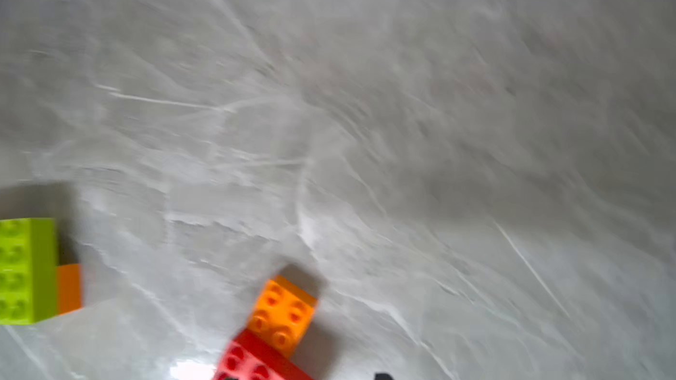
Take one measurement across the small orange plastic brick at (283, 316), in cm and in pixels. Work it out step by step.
True size ≈ 3.3 cm
Endpoints: (257, 300), (306, 330)
Apparent size = sqrt((306 - 257)^2 + (330 - 300)^2) = 57 px
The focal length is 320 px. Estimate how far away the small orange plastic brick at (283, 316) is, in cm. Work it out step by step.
Depth = focal length * true size / apparent size = 320 * 3.3 / 57 = 18.5 cm
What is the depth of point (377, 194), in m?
0.20
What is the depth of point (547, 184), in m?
0.18
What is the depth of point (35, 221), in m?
0.21
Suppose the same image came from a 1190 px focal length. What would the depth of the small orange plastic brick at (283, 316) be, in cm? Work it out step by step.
Depth = focal length * true size / apparent size = 1190 * 3.3 / 57 = 68.9 cm
